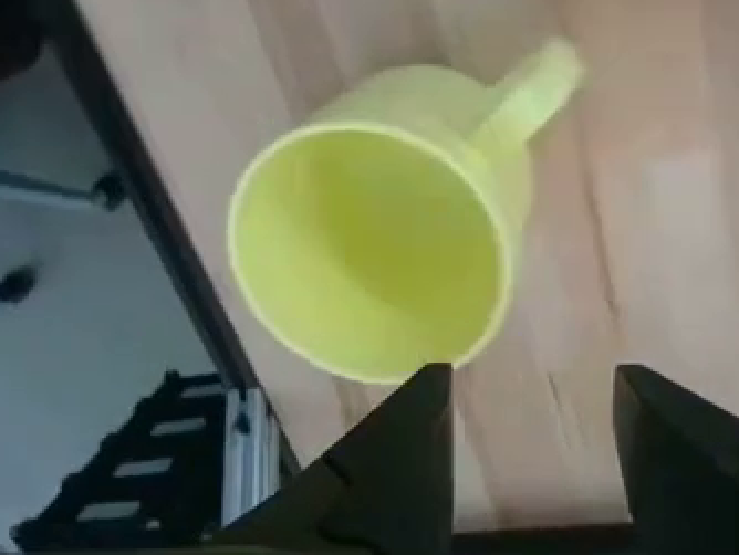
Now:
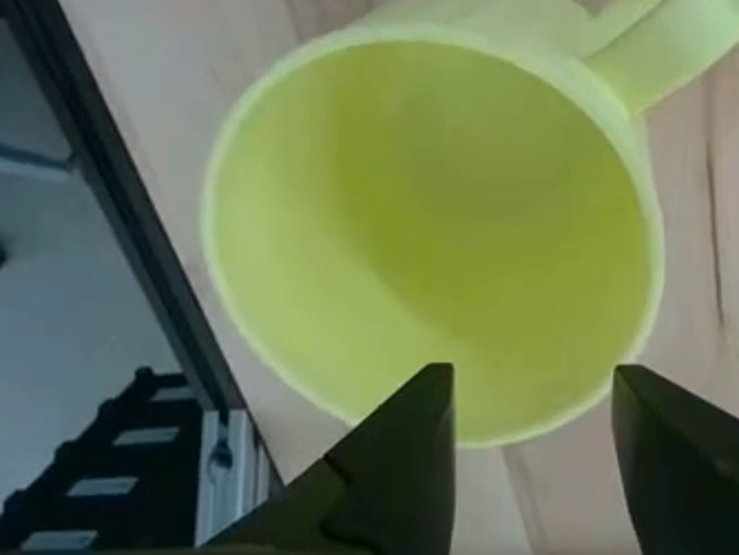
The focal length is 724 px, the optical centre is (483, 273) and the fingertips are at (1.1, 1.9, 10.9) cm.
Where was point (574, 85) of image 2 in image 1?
[458, 159]
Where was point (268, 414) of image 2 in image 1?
[277, 391]
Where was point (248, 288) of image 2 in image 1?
[263, 280]
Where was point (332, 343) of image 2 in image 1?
[319, 318]
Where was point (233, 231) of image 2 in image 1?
[251, 248]
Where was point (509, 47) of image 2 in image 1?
[416, 133]
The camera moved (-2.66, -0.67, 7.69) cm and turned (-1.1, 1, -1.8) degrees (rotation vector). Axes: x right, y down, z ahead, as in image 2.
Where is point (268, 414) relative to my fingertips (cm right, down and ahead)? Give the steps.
In image 1: (277, 391)
Lens distortion: small
Corrected for the turn = (277, 391) rotated by (1.1, -1, 1.8) degrees = (260, 371)
Disparity in y = 371 - 414 = -43 px
Pixels from centre = 371 - 273 = 98 px
Depth = (focal length * move down - pixels from centre * move ahead) / disparity = (724 * (-0.67) - 98 * 7.69) / (-43) = (-485.08 - 753.62) / (-43) = -1238.7 / (-43) = 28.8 cm
Right of the camera = (x - centre x) * depth / focal length = (268 - 483) * 28.8 / 724 = -8.6 cm
Down from the camera = (y - centre y) * depth / focal length = (414 - 273) * 28.8 / 724 = 5.6 cm
Offset = (right, down, depth) - fingertips = (-8.6, 5.6, 28.8) - (1.1, 1.9, 10.9) = (-9.7, 3.7, 17.9) cm
Between the fingers? no
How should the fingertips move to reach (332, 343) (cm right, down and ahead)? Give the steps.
In image 1: (319, 318)
Lens distortion: small
Corrected for the turn = (319, 318) rotated by (1.1, -1, 1.8) degrees = (305, 299)
Disparity in y = 299 - 343 = -44 px
Pixels from centre = 299 - 273 = 26 px
Depth = (focal length * move down - pixels from centre * move ahead) / disparity = (724 * (-0.67) - 26 * 7.69) / (-44) = (-485.08 - 199.94) / (-44) = -685.02 / (-44) = 15.6 cm
Right of the camera = (x - centre x) * depth / focal length = (332 - 483) * 15.6 / 724 = -3.3 cm
Down from the camera = (y - centre y) * depth / focal length = (343 - 273) * 15.6 / 724 = 1.5 cm
Offset = (right, down, depth) - fingertips = (-3.3, 1.5, 15.6) - (1.1, 1.9, 10.9) = (-4.4, -0.4, 4.7) cm
Between the fingers? no
